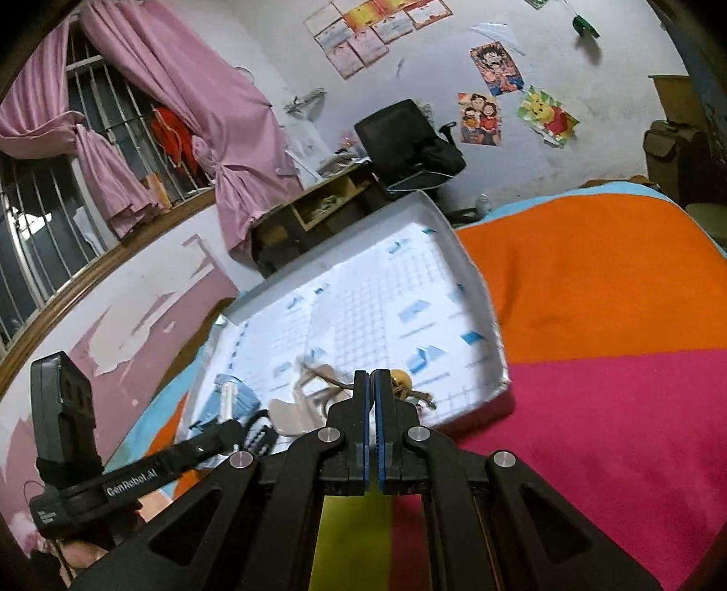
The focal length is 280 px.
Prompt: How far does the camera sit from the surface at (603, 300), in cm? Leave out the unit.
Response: 12.9

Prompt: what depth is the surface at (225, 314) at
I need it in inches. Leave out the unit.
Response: 15.9

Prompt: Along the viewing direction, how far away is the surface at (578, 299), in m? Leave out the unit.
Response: 0.142

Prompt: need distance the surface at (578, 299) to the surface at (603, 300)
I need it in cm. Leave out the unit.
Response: 1.8

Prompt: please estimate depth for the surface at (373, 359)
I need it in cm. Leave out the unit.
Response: 20.6

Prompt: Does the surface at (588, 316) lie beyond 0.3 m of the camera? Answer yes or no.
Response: No.

